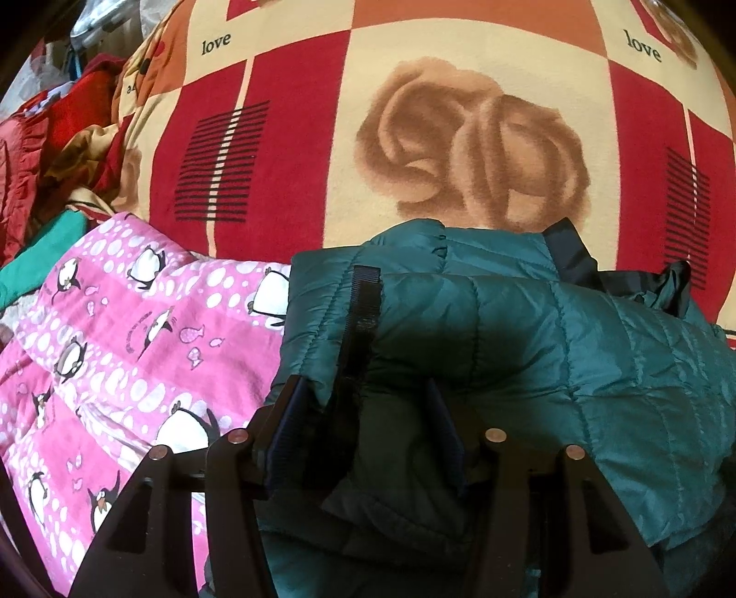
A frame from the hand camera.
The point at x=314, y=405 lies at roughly 4.3in from the camera.
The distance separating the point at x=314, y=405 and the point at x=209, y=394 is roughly 3.2in.
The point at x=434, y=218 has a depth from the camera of 8.1in.
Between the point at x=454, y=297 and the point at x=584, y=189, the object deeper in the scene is the point at x=584, y=189.
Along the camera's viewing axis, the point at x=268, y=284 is 8.6in out.
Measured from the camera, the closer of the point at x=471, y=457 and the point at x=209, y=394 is the point at x=471, y=457.
